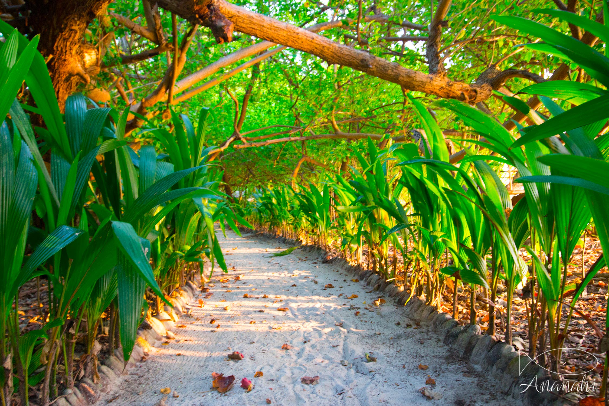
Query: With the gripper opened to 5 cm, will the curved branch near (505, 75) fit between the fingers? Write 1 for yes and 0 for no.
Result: 0
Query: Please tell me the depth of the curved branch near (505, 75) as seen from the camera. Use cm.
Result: 343
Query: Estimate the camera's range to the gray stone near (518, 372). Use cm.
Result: 191
